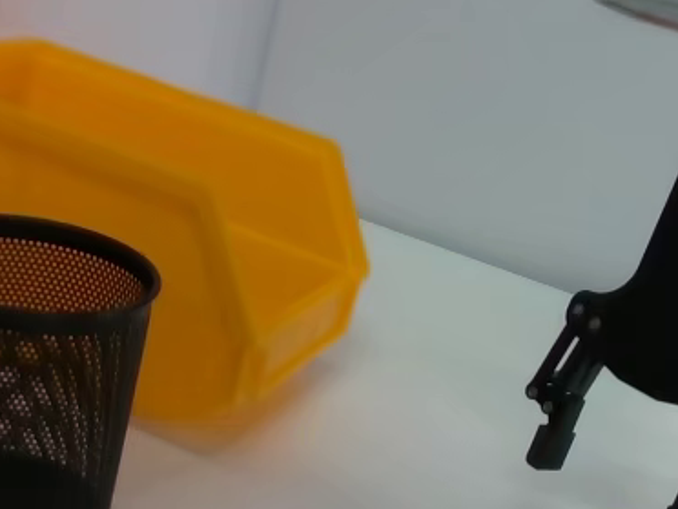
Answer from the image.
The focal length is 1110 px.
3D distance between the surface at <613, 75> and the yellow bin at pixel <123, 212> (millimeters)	454
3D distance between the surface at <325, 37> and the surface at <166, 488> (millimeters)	499
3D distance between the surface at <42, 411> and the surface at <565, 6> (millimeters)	563
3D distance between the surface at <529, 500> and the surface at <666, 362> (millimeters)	149
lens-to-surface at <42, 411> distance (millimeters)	358
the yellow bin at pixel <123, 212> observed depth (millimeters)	471
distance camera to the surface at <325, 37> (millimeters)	874
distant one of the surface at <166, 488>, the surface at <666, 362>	surface at <166, 488>
